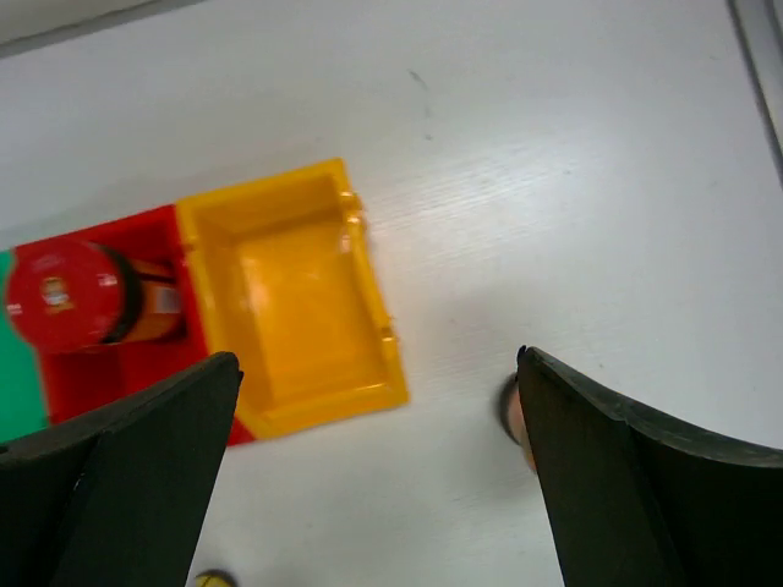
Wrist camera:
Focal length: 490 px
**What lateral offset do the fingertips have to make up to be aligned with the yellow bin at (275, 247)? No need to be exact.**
left: 9 cm

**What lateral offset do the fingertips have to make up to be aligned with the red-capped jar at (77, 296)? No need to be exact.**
left: 17 cm

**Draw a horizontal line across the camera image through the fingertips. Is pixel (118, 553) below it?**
yes

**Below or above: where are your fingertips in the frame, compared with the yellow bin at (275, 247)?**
below

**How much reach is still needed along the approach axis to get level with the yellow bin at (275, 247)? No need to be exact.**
21 cm

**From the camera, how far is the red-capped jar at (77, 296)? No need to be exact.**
27 cm

